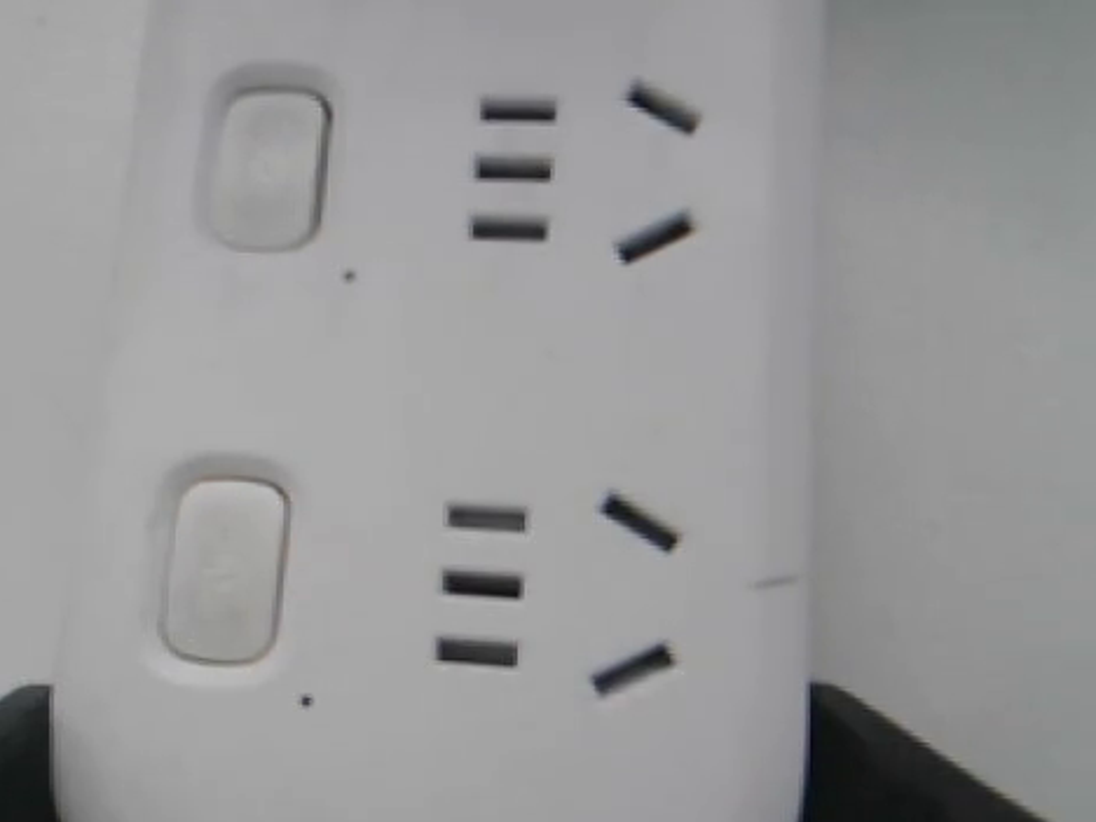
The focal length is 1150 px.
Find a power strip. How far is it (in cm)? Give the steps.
Position in the image: (425, 776)
Edge pixels: (94, 469), (808, 483)
Span in pixels = √((808 − 94)² + (483 − 469)²) = 714 px
Actual span ≈ 6.8 cm
Distance from the camera = focal length × actual span / span in pixels = 1150 × 6.8 / 714 = 11.0 cm
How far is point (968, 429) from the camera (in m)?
0.135
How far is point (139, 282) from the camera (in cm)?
11.9
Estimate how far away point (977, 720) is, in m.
0.129
